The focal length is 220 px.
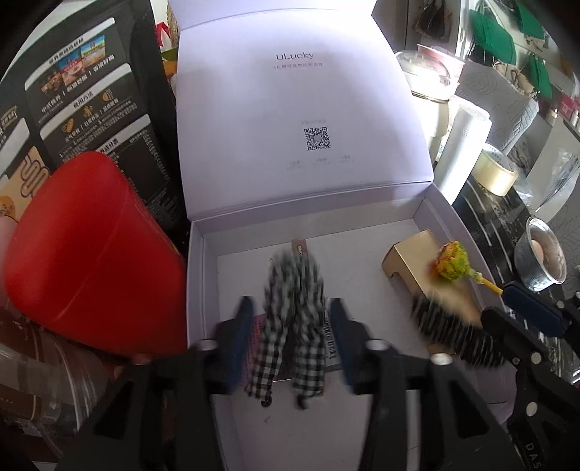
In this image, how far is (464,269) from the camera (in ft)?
0.400

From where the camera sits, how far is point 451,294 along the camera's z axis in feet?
0.431

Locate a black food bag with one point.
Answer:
[83, 109]

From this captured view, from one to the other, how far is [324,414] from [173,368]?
0.123 meters

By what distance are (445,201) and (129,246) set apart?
0.232 m

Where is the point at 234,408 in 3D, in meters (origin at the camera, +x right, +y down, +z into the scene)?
(-0.041, 0.124, 0.132)

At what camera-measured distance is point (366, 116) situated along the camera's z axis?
0.519 ft

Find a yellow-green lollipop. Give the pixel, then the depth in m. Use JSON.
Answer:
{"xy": [453, 266], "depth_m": 0.124}

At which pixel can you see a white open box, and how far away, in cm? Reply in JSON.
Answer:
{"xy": [440, 214], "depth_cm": 17.0}

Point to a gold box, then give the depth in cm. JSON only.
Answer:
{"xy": [417, 261], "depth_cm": 14.9}

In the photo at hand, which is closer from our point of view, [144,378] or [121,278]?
[144,378]

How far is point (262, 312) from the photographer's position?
17.5 cm

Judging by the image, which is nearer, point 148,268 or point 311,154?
point 148,268

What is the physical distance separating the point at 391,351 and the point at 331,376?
0.312 ft

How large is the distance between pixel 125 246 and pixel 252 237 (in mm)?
118

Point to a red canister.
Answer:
(94,254)

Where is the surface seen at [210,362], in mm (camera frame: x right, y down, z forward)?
(-29, 43, 69)

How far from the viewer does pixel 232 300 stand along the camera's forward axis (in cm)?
18.2

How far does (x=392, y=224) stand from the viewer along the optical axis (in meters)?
0.213

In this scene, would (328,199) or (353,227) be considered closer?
(328,199)

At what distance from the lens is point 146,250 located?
100 mm

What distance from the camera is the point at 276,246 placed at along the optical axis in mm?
207

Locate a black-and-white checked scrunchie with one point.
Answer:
(294,315)
